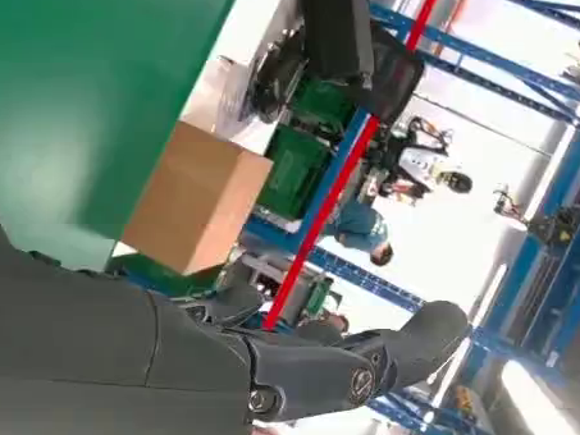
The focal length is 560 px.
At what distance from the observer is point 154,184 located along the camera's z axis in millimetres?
867

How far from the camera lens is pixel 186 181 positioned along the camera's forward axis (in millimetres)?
856

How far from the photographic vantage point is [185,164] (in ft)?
2.81

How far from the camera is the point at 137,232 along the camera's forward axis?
2.874 feet

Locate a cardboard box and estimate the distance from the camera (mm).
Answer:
[197, 197], 853 mm

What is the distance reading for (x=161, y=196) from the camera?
864mm

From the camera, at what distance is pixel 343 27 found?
1059 mm

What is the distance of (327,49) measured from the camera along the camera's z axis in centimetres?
107.7

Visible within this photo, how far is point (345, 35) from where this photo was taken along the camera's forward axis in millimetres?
1063
